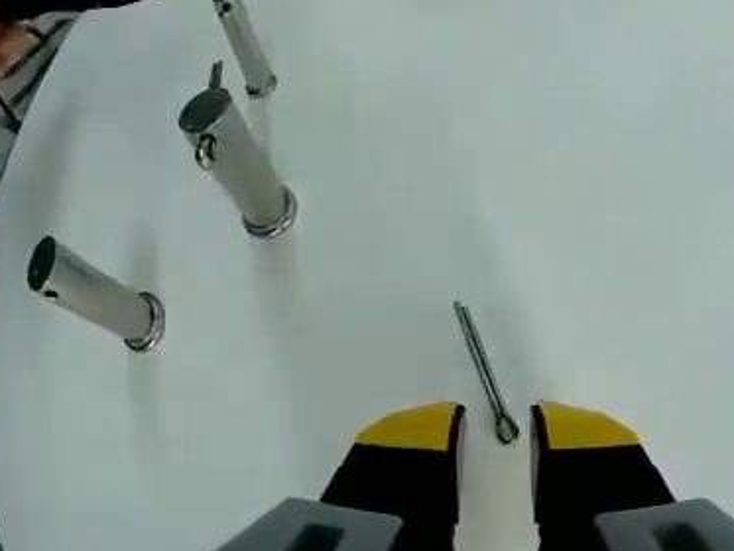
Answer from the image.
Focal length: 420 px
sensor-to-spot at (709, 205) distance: 14 centimetres.
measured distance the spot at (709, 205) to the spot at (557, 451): 15 centimetres.
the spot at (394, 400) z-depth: 14 centimetres.
